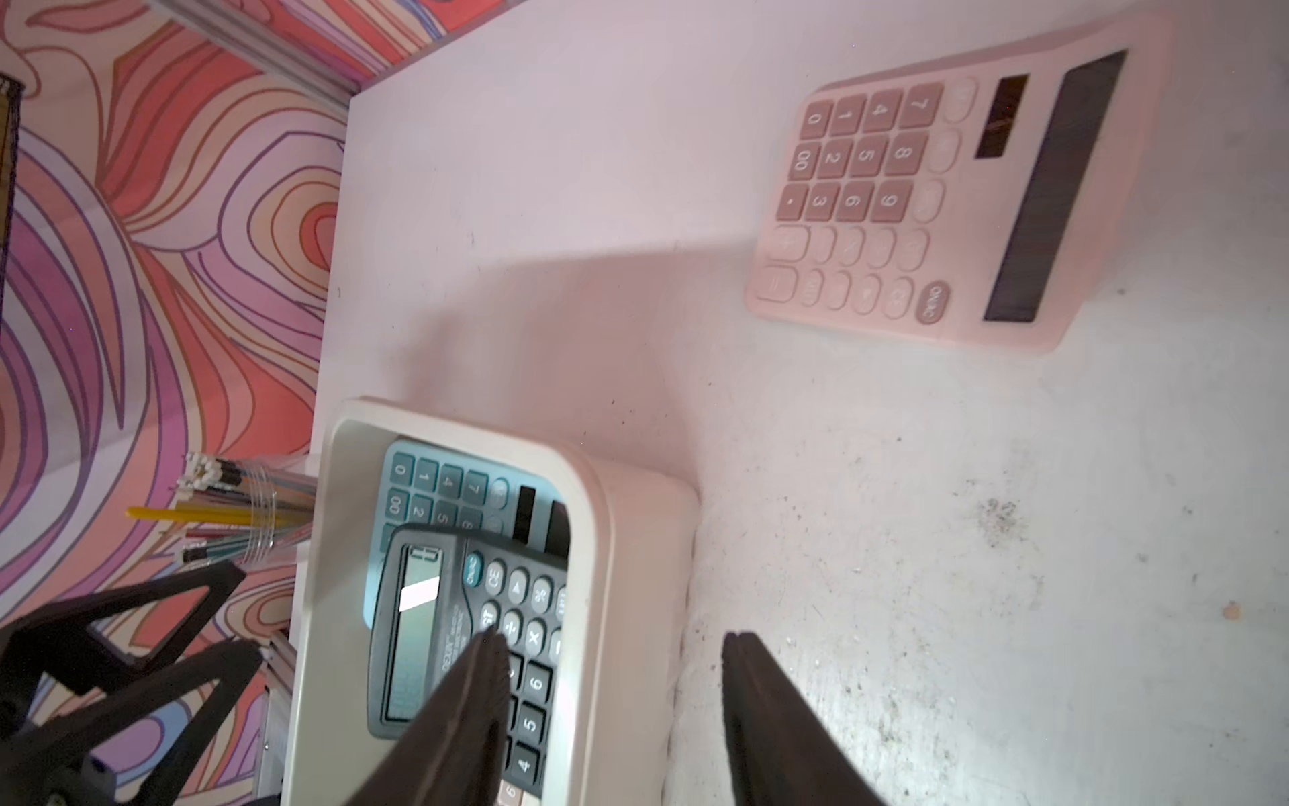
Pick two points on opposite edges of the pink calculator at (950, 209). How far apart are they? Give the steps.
Actual size ≈ 13.0 cm
Edge pixels: (930, 340), (976, 52)
Apparent size = sqrt((976 - 930)^2 + (340 - 52)^2) = 292 px
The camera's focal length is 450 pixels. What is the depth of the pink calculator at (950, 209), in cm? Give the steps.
Distance from the camera = focal length * actual size / apparent size = 450 * 13.0 / 292 = 20.0 cm
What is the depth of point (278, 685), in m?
0.615
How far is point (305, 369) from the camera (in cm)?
64.9
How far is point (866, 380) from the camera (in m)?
0.243
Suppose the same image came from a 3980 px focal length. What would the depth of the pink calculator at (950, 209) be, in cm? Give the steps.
Distance from the camera = focal length * actual size / apparent size = 3980 * 13.0 / 292 = 177.2 cm
